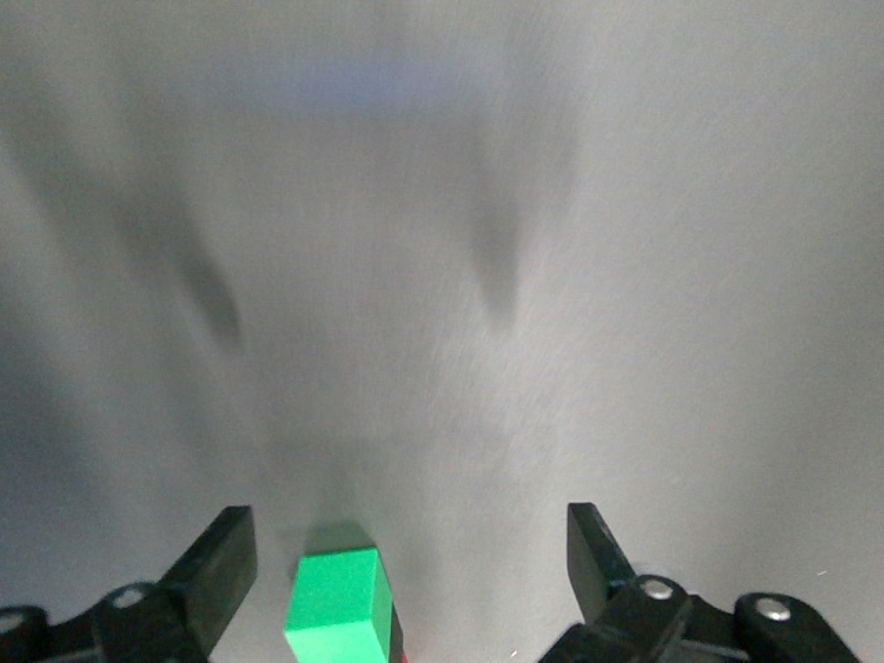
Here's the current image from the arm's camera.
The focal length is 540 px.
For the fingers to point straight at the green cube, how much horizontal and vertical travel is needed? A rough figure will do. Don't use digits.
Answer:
Three centimetres to the left / five centimetres down.
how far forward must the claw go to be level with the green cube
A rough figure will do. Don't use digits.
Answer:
Four centimetres.
